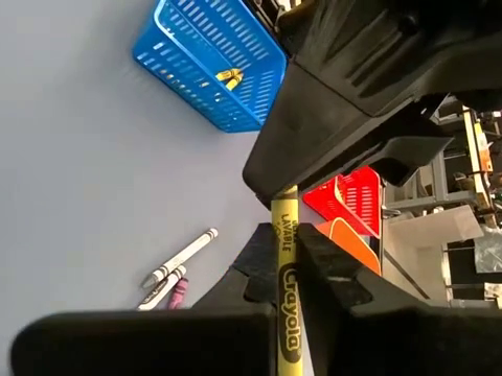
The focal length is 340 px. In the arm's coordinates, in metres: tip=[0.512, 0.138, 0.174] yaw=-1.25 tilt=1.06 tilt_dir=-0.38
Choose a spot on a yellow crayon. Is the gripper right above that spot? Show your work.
Yellow crayon: at (287, 284)
Spot straight below the gripper: (58, 278)
Gap right in the image ≈ -0.006 m (measured parallel to the ground, though from here the point appears right of the landing spot)
Gap up in the image ≈ -0.013 m
Image right, in the arm's axes = (cos(yaw), sin(yaw)) = (cos(-1.25), sin(-1.25)) = (0.315, -0.949)
Image up, in the arm's axes = (-sin(yaw), cos(yaw)) = (0.949, 0.315)
Move = gap right × image right + gap up × image up = -0.006 × (0.315, -0.949) + (-0.013) × (0.949, 0.315) = (-0.014, 0.002) m
New position = tip + move = (0.512, 0.138) + (-0.014, 0.002) = (0.498, 0.140) m
Length of the move = √((-0.014)² + 0.002²) = 0.014 m
Lined up (within 0.02 m)? 0.014 < 0.02, so yes
